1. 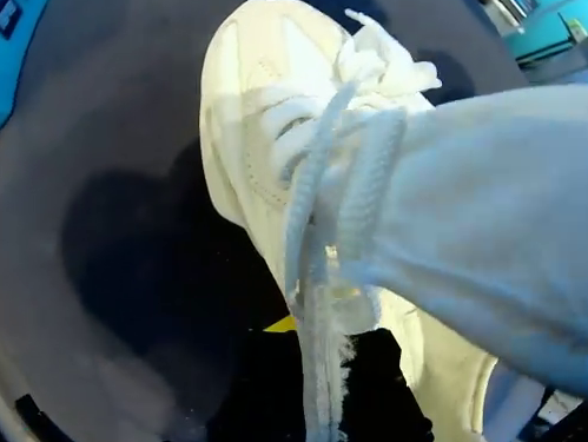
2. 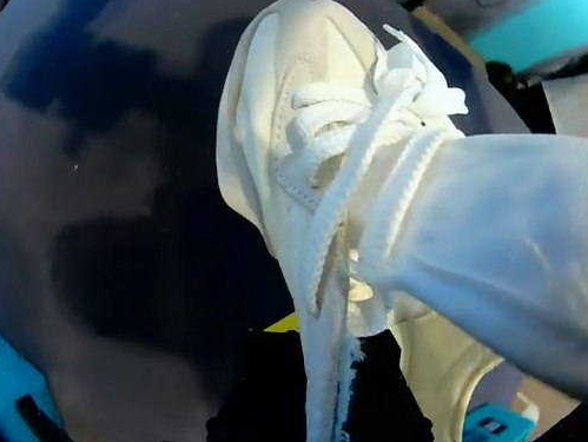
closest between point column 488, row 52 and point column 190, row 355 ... Point column 190, row 355
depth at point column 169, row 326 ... 18 cm
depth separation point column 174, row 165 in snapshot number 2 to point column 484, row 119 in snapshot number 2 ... 11 cm
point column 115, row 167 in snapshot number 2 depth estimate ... 17 cm
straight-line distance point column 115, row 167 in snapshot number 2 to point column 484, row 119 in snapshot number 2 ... 50 cm
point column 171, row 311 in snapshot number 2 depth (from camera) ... 18 cm
